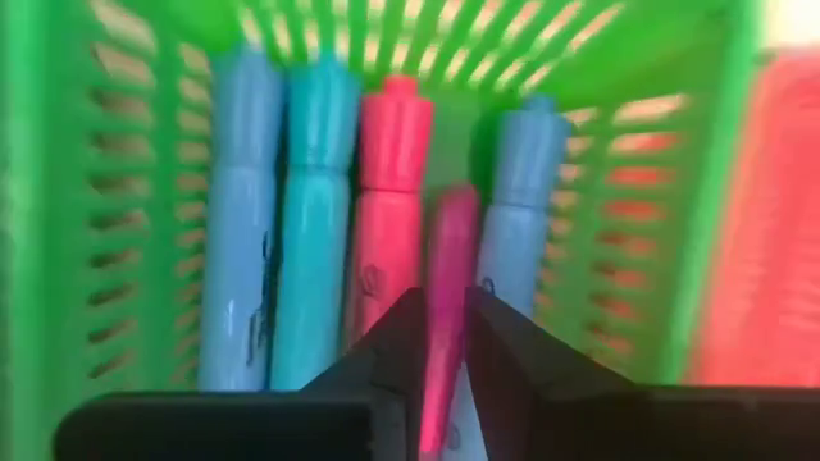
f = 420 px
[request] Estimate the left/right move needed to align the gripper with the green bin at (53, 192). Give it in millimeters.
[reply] About 68 mm left.
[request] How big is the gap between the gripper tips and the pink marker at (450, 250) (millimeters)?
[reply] 14 mm from the fingertips.
